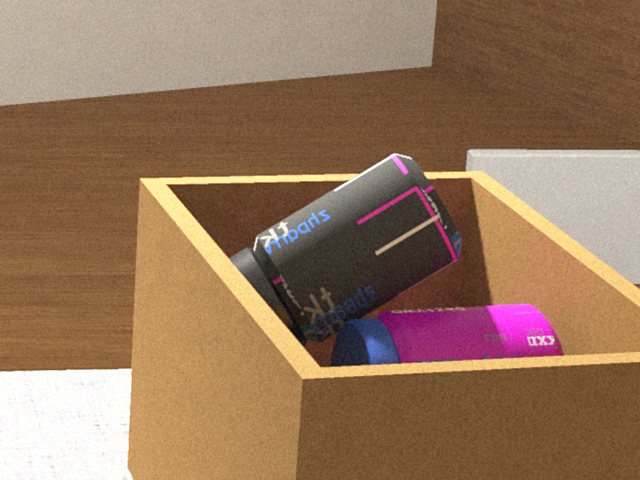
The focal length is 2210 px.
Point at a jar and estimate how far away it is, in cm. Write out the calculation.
Pixel: (352, 249)
Edge pixels: (317, 199), (381, 305)
Size in the image = sqrt((381 - 317)^2 + (305 - 199)^2) = 124 px
True size: about 6.2 cm
Distance = focal length * true size / size in the image = 2210 * 6.2 / 124 = 110.5 cm
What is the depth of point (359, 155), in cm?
448.9
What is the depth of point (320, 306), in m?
1.090
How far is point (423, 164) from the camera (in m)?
4.456
